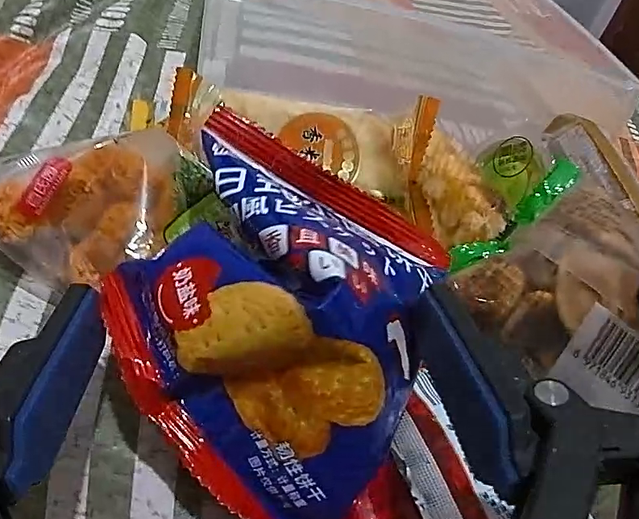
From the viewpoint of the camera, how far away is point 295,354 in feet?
0.313

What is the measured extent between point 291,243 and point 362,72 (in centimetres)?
14.4

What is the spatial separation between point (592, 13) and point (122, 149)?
257.4 centimetres

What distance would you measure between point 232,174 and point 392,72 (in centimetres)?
13.6

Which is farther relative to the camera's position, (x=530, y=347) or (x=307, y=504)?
(x=530, y=347)

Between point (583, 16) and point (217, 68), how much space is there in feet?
8.084

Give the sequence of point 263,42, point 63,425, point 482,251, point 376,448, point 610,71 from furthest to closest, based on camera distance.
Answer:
1. point 610,71
2. point 263,42
3. point 482,251
4. point 376,448
5. point 63,425

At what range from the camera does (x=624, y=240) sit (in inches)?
4.87

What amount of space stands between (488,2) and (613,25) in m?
2.205

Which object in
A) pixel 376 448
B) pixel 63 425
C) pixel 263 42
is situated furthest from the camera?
pixel 263 42

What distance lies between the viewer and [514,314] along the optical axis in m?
0.146

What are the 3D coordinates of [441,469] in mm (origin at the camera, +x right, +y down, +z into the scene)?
(32, 55, 117)

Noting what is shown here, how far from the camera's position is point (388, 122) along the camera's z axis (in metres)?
0.176

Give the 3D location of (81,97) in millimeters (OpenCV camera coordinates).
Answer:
(-118, -78, 216)

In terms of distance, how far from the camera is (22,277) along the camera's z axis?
5.68 inches

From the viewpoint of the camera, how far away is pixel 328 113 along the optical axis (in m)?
0.173

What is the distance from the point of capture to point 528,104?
0.242 m

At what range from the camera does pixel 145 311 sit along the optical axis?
0.104 meters

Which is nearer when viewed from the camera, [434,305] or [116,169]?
[434,305]

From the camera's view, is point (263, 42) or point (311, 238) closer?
point (311, 238)

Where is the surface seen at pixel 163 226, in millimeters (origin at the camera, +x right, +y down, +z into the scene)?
(-45, -9, 138)

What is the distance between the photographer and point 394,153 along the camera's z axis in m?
0.174
